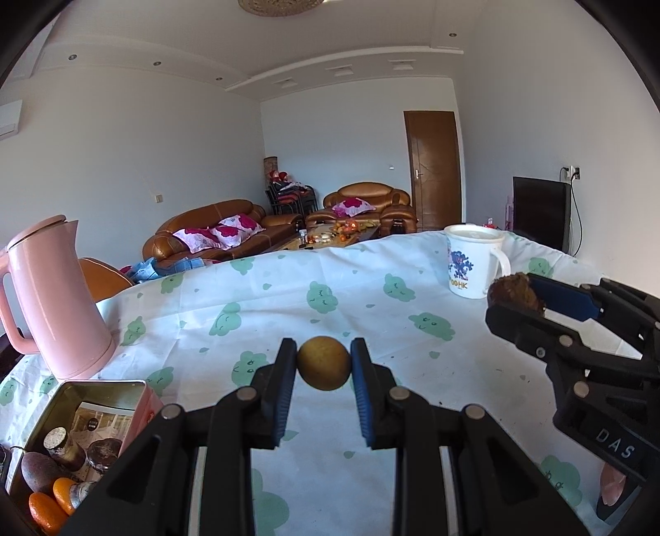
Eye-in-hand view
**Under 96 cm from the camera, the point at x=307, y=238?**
no

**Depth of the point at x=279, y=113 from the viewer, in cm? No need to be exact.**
Roughly 391 cm from the viewpoint.

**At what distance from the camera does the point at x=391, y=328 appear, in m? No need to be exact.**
Roughly 0.29 m.

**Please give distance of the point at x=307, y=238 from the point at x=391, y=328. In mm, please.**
~1819 mm

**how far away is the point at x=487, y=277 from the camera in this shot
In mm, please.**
Looks like 311 mm.

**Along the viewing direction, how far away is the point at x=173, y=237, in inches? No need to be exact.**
It's 86 in away.

